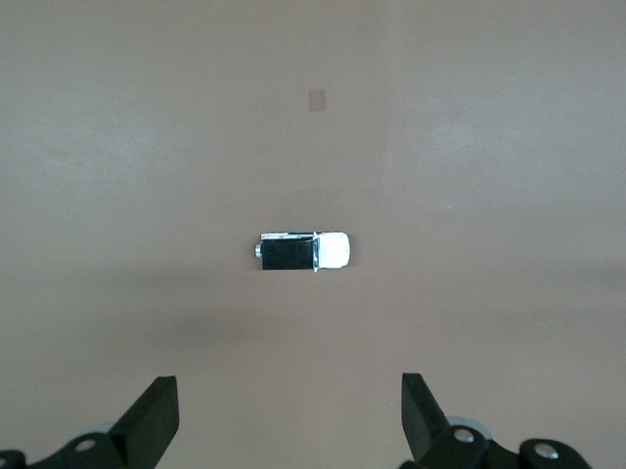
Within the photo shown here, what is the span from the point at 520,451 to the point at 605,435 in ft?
2.244

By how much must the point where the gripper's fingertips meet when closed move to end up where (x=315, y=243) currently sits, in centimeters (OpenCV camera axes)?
(0.9, -5.5, 37.6)

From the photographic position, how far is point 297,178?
54.7cm

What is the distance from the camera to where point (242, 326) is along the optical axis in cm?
58.0

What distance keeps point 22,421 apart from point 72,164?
42.5 centimetres

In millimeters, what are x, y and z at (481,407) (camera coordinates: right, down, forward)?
(260, 266, 591)

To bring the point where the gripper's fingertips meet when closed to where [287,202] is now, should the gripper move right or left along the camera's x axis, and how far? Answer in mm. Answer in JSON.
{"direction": "left", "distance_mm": 32}

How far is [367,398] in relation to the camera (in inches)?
23.33

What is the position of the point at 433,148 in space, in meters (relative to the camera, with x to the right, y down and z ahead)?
(0.167, -0.129, 0.537)

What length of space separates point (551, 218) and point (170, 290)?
0.574 metres

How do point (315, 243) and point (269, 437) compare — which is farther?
point (269, 437)

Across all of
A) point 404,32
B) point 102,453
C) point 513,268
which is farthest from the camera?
point 513,268

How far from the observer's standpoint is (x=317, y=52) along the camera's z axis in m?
0.522

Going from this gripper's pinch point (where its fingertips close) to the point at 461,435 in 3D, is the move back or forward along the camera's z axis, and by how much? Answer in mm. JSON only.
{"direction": "back", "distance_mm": 62}

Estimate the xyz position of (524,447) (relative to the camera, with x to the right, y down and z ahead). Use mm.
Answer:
(54, 54, 96)

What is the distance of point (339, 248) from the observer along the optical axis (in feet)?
1.788

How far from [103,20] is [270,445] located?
2.230 ft

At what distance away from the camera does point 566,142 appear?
1.747 feet

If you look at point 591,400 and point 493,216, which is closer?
point 493,216

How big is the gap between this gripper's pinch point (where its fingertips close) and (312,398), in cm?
47.0

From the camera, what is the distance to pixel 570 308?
56.6cm

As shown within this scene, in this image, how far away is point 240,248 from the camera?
0.563m

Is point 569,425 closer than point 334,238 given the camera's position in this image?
No

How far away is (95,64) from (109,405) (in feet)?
1.704

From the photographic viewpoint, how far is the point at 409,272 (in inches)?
22.18

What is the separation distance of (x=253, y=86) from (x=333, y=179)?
17.1 cm

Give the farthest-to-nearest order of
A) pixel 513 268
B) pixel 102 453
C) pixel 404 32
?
1. pixel 513 268
2. pixel 404 32
3. pixel 102 453
